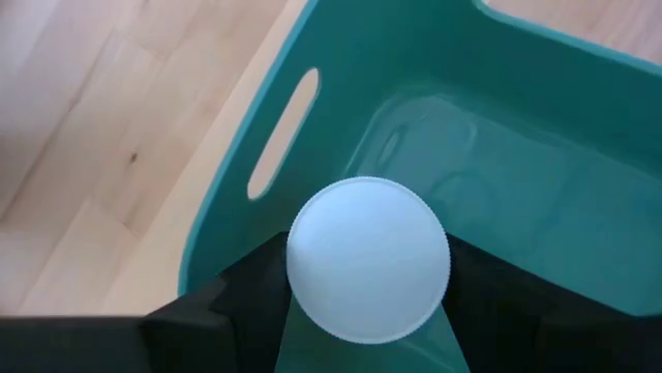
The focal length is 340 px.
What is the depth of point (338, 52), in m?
0.108
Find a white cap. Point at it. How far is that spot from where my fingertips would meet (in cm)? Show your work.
Where the fingertips would meet: pixel (364, 248), depth: about 11.0 cm
White cap: pixel (368, 252), depth: about 8.7 cm
Ahead = object depth - fingertip depth = 8.7 - 11.0 = -2.3 cm
Right of the fingertips: about -0.1 cm
Down from the fingertips: about -0.3 cm
Total distance = sqrt(ahead^2 + right^2 + down^2) = sqrt((-2.3)^2 + (-0.1)^2 + (-0.3)^2) = 2.3 cm
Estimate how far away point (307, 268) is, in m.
0.089
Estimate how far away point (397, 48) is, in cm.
13.2
